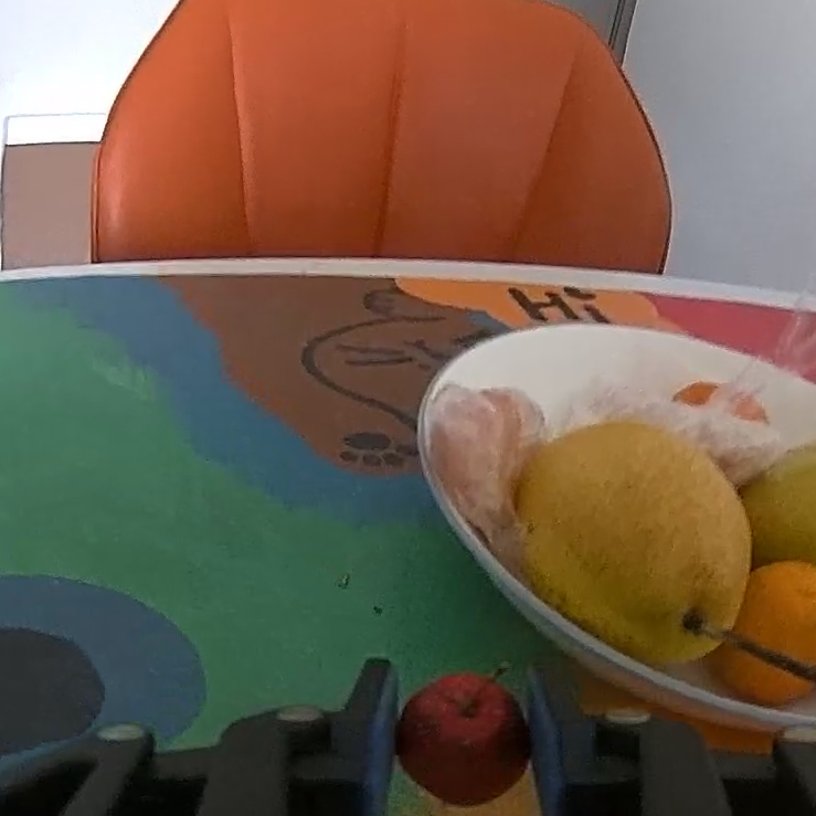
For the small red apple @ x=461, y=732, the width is 0.02 meters.
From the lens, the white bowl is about 0.31 meters away.
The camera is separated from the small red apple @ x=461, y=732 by 0.12 meters.
